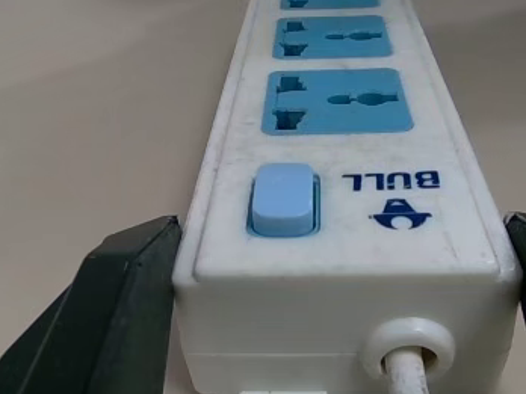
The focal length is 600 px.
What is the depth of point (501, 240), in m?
0.095
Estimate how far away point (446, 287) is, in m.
0.092
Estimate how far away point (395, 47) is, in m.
0.160
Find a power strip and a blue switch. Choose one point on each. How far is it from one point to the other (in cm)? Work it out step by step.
Power strip: pixel (346, 242), depth ≈ 9.6 cm
Blue switch: pixel (286, 186), depth ≈ 10.4 cm
Difference across the image ≈ 1.3 cm
Depth difference = 10.4 - 9.6 = 0.8 cm
Distance = √(difference across the image² + depth difference²) = √(1.3² + 0.8²) = 1.5 cm
